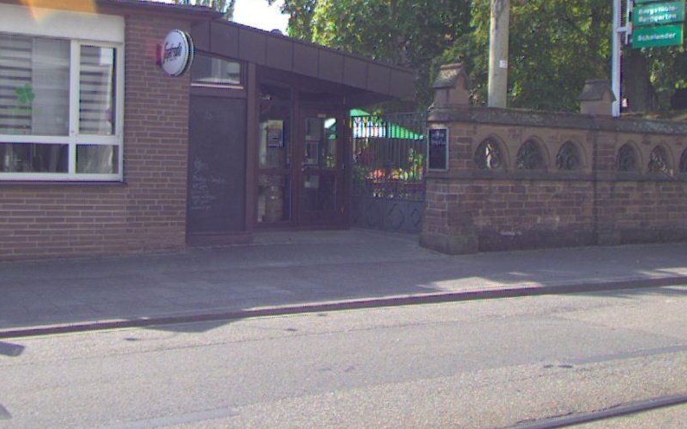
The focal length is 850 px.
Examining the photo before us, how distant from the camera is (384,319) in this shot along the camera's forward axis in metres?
8.47

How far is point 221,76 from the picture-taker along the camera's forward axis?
12.8 metres

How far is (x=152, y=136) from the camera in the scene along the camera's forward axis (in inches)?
465

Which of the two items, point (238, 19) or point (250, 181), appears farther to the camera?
point (250, 181)

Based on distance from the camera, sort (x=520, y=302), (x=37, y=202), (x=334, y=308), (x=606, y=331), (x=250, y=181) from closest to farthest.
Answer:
(x=606, y=331)
(x=334, y=308)
(x=520, y=302)
(x=37, y=202)
(x=250, y=181)

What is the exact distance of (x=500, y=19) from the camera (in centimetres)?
1531

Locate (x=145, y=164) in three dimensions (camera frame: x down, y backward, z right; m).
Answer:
(-0.67, -11.79, -2.81)

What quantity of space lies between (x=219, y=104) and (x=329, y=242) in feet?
8.70

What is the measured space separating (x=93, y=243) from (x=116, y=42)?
2736mm

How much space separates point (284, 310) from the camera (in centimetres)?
867

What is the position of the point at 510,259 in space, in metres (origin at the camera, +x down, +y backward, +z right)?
(0.62, -12.85, 2.38)

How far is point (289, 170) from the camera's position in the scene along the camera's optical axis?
15.1 meters

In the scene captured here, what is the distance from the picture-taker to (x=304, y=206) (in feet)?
50.4

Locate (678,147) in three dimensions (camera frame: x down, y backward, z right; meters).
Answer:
(-1.31, -17.87, 6.59)

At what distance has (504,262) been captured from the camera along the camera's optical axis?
12628 mm

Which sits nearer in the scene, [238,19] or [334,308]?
[334,308]

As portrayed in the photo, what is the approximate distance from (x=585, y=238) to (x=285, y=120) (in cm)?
567

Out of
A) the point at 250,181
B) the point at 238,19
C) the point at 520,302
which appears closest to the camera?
the point at 520,302

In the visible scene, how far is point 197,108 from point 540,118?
5.99m

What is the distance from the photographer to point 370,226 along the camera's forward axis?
15.5m

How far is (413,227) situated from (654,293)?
416 cm

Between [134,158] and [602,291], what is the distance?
6.27 metres
